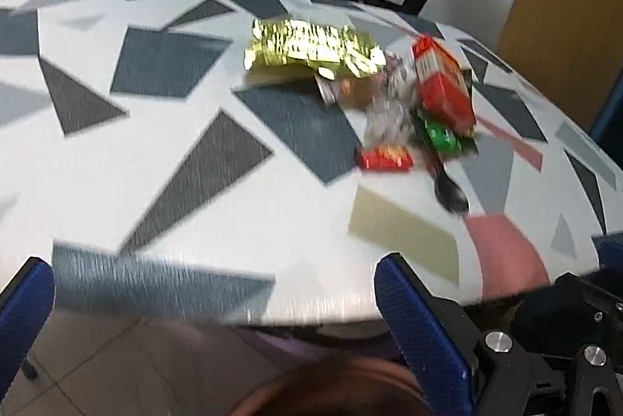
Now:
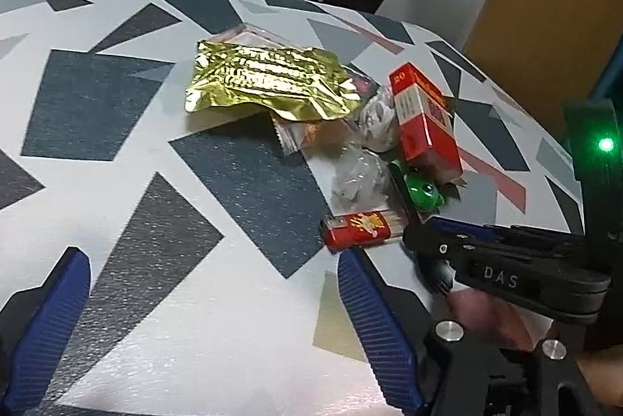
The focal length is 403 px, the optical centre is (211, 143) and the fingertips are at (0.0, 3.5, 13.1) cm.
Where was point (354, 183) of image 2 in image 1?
[382, 123]
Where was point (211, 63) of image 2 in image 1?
[264, 34]
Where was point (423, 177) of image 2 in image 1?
[441, 124]
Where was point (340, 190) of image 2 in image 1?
[370, 128]
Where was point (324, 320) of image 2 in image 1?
[357, 219]
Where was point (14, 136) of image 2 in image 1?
[102, 80]
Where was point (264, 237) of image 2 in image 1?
[307, 157]
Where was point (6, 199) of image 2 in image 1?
[98, 120]
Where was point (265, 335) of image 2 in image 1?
[308, 222]
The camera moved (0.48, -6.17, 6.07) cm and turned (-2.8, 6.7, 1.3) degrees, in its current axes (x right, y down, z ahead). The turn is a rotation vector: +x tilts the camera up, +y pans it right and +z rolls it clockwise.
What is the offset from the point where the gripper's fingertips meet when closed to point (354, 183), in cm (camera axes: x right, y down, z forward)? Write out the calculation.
In image 1: (382, 123)
Lens distortion: small
With the camera's turn undone = (382, 123) rotated by (2.8, -6.7, -1.3) degrees = (329, 101)
Disparity in y = 101 - 183 = -82 px
Pixels from centre = 101 - 143 = -42 px
Depth = (focal length * move down - pixels from centre * move ahead) / disparity = (403 * (-6.17) - (-42) * 6.07) / (-82) = (-2486.51 - (-254.94)) / (-82) = -2231.57 / (-82) = 27.2 cm
Right of the camera ≈ 10.2 cm
Down from the camera ≈ 2.8 cm
From the fingertips = (right, down, depth) - fingertips = (10.2, 2.8, 27.2) - (0.0, 3.5, 13.1) = (10.2, -0.7, 14.1) cm
Between the fingers? no
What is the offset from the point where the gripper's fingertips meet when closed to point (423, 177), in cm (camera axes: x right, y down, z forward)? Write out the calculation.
In image 1: (441, 124)
Lens distortion: too large to triangulate
Depth by eye ≈ 27.2 cm
Right of the camera ≈ 16.0 cm
Down from the camera ≈ 2.6 cm
From the fingertips = (right, down, depth) - fingertips = (16.0, 2.6, 27.2) - (0.0, 3.5, 13.1) = (16.0, -0.9, 14.1) cm
Between the fingers? no
